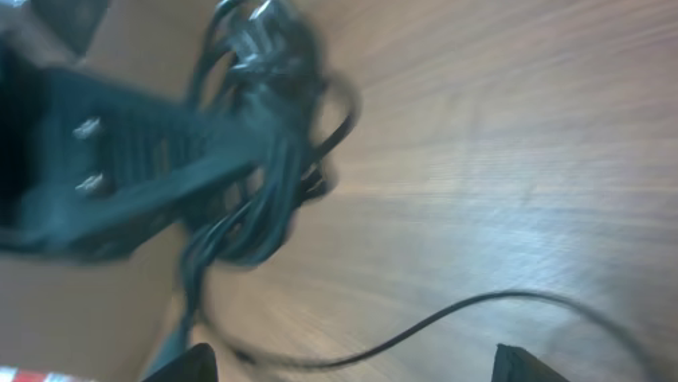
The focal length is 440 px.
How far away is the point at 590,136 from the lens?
24.8 cm

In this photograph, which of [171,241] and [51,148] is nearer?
[51,148]

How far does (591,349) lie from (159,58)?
85.2 centimetres

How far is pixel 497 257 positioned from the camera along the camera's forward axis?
268 mm

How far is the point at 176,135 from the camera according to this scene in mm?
171

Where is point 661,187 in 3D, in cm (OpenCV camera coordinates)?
(15.8, -0.2, 20.4)

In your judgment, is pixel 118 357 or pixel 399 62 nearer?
pixel 399 62

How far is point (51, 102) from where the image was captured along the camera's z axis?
15.6 centimetres

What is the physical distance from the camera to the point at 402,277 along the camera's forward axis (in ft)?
1.090

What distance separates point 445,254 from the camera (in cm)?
30.5

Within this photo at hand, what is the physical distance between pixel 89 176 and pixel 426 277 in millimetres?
227

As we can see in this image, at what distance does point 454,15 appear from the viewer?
0.418 metres

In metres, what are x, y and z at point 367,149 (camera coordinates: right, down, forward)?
(0.030, -0.042, 0.451)

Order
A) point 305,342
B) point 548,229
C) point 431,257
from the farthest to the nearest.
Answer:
point 305,342, point 431,257, point 548,229

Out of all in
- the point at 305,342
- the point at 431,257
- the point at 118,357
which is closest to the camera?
the point at 431,257

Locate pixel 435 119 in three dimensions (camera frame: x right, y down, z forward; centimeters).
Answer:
(8.5, -6.2, 37.8)

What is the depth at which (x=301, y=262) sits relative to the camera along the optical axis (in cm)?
47.3

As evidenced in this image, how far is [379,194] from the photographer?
15.86 inches

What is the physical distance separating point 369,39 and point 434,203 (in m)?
0.302

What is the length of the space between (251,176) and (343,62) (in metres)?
0.463

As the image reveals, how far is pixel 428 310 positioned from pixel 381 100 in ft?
0.817

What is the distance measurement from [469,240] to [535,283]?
0.198 feet
